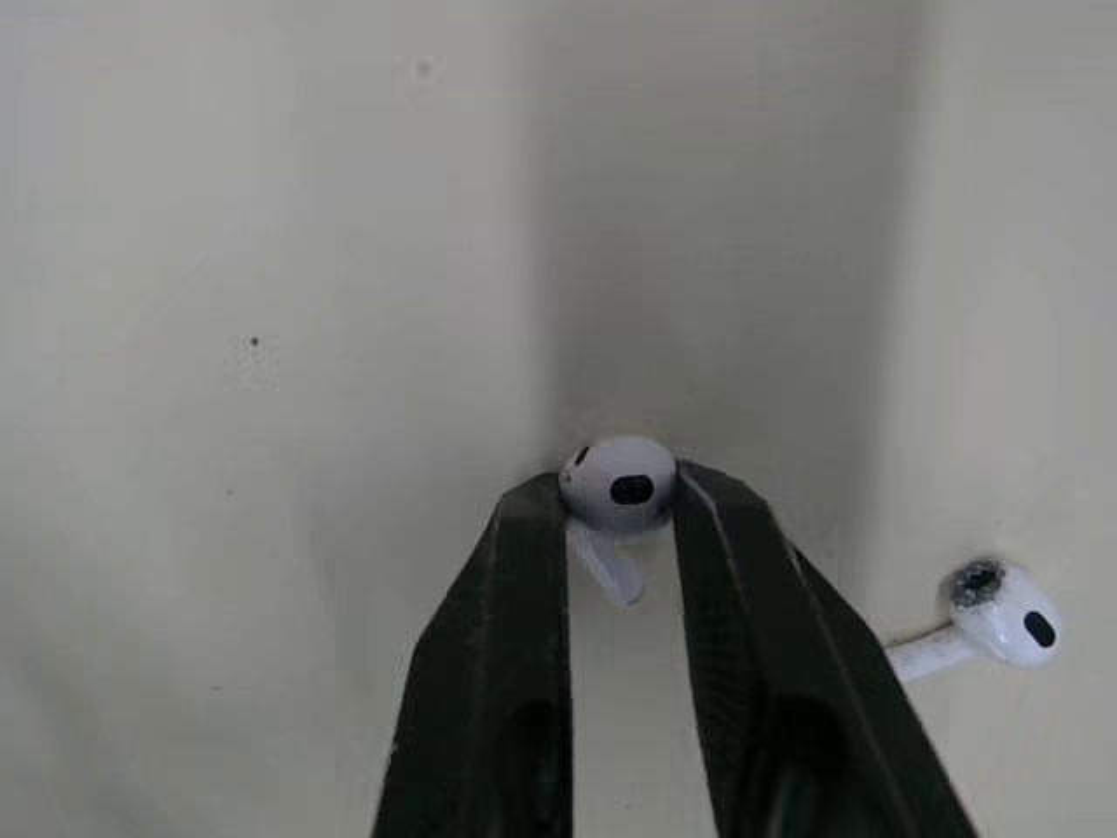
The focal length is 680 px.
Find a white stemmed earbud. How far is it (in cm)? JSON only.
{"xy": [618, 480], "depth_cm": 9.3}
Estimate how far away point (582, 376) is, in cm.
9.4
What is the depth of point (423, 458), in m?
0.10
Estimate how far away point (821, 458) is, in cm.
10.4
